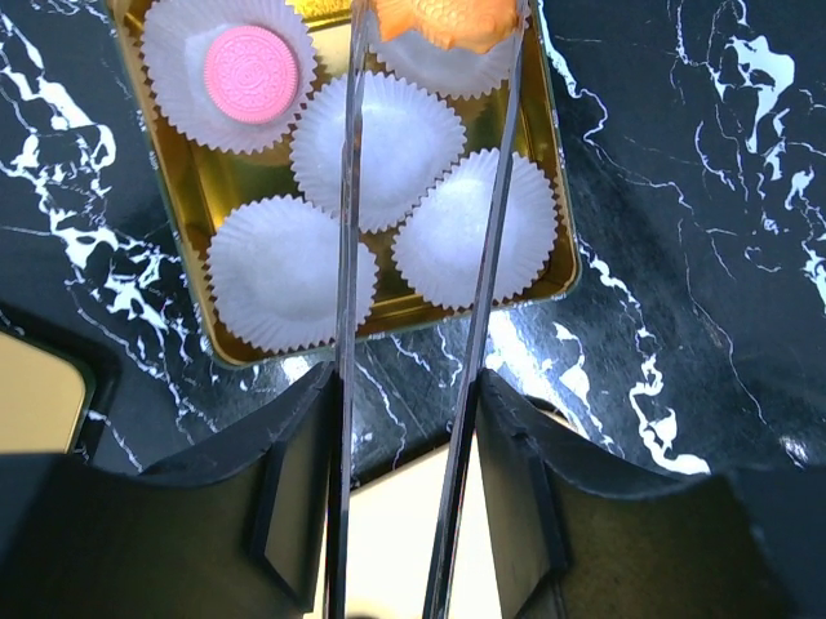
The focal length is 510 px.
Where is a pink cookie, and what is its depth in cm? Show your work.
Pixel: (251, 67)
Endpoints: (251, 26), (251, 123)
Size in the image = 123 − 26 = 97 px
Real size ≈ 4.4 cm
Depth = focal length × real size / size in the image = 510 × 4.4 / 97 = 23.1 cm
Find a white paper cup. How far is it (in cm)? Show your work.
Pixel: (274, 252)
Endpoints: (209, 274), (337, 274)
Size in the image = 337 − 209 = 128 px
Real size ≈ 6.1 cm
Depth = focal length × real size / size in the image = 510 × 6.1 / 128 = 24.3 cm
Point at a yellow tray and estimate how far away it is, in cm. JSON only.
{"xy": [208, 181], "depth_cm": 24.8}
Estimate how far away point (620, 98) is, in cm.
25.8
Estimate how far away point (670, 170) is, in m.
0.265
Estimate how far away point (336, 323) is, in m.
0.242
